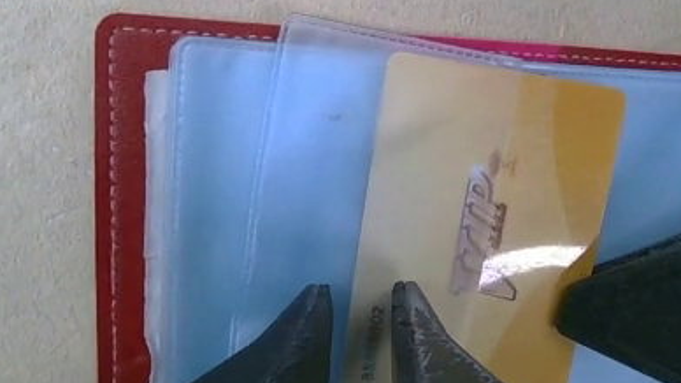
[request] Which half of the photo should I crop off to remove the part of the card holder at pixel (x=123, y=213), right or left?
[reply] Left.
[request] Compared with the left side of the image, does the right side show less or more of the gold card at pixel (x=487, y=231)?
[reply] More.
